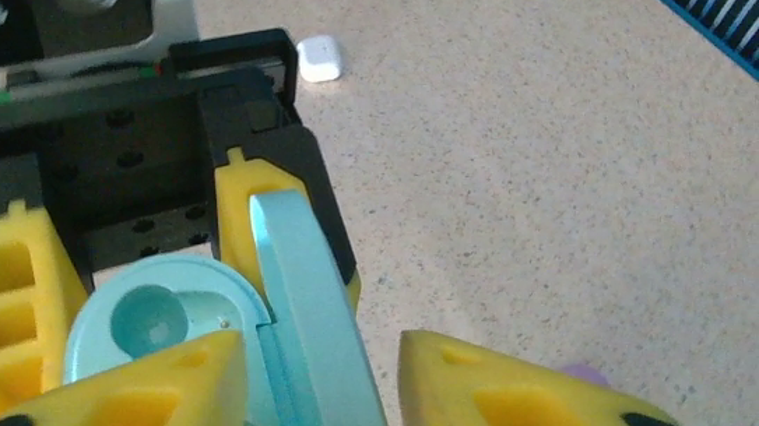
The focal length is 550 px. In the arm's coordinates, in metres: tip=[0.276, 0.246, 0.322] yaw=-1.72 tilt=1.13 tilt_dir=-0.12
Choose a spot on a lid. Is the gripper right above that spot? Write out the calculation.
Lid: at (312, 333)
Spot straight below the gripper: (321, 358)
Offset right in the image ≈ 0.000 m
Offset up in the image ≈ -0.002 m
Image right, in the arm's axes = (cos(yaw), sin(yaw)) = (cos(-1.72), sin(-1.72)) = (-0.149, -0.989)
Image up, in the arm's axes = (-sin(yaw), cos(yaw)) = (0.989, -0.149)
Move = offset right × image right + offset up × image up = 0.000 × (-0.149, -0.989) + (-0.002) × (0.989, -0.149) = (-0.002, 0.000) m
Target = tip + move = (0.276, 0.246) + (-0.002, 0.000) = (0.274, 0.246) m
Distance to move = √((-0.002)² + 0.000²) = 0.002 m
Lined up (within 0.02 m)? 0.002 < 0.02, so yes
